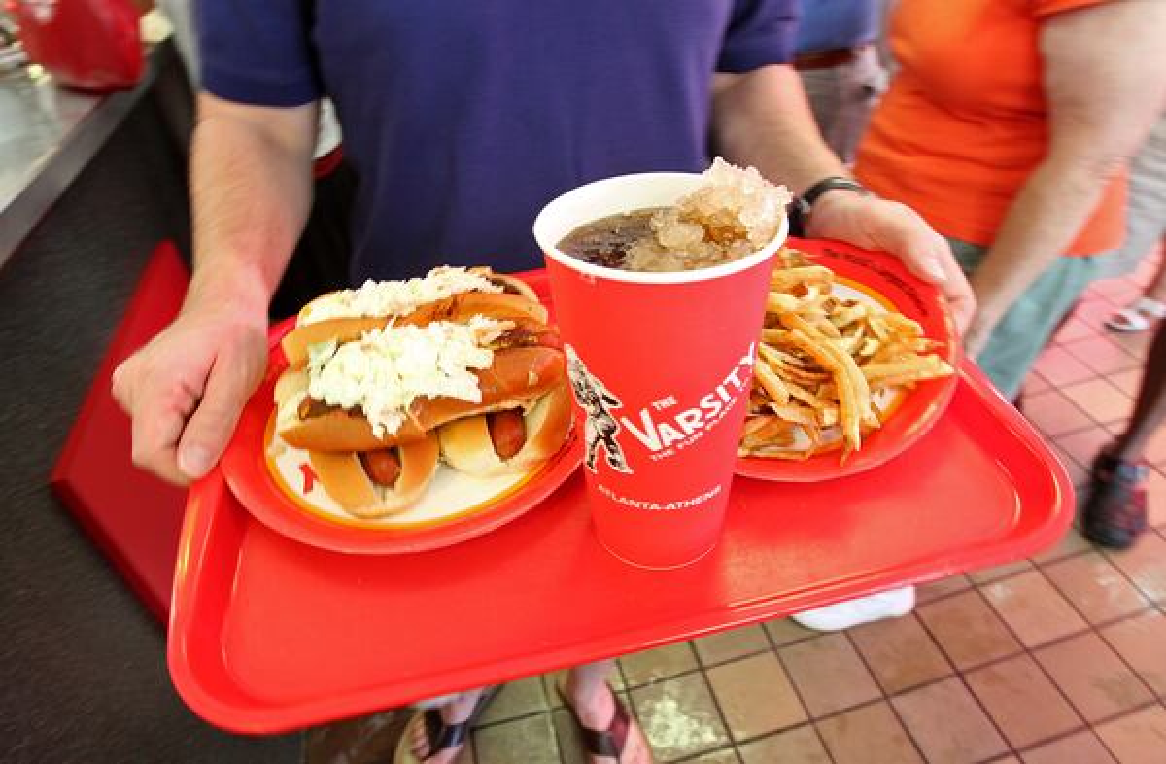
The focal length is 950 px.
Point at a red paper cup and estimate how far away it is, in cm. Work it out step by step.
Location: (655, 376)
Endpoints: (636, 177), (675, 566)
Apparent size = sqrt((675 - 636)**2 + (566 - 177)**2) = 391 px
True size ~ 16.8 cm
Depth = focal length * true size / apparent size = 950 * 16.8 / 391 = 40.8 cm
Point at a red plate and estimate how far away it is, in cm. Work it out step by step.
Location: (350, 529)
Endpoints: (222, 467), (541, 502)
Apparent size = sqrt((541 - 222)**2 + (502 - 467)**2) = 321 px
True size ~ 17.7 cm
Depth = focal length * true size / apparent size = 950 * 17.7 / 321 = 52.4 cm
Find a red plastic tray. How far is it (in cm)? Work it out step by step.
Location: (574, 590)
Endpoints: (170, 652), (1071, 488)
Apparent size = sqrt((1071 - 170)**2 + (652 - 488)**2) = 916 px
True size ~ 47.6 cm
Depth = focal length * true size / apparent size = 950 * 47.6 / 916 = 49.4 cm
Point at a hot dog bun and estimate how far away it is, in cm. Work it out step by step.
Location: (424, 413)
Endpoints: (280, 432), (564, 374)
Apparent size = sqrt((564 - 280)**2 + (432 - 374)**2) = 290 px
True size ~ 16.3 cm
Depth = focal length * true size / apparent size = 950 * 16.3 / 290 = 53.4 cm
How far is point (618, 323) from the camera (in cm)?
38.1
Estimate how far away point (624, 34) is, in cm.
64.1
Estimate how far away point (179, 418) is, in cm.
53.2
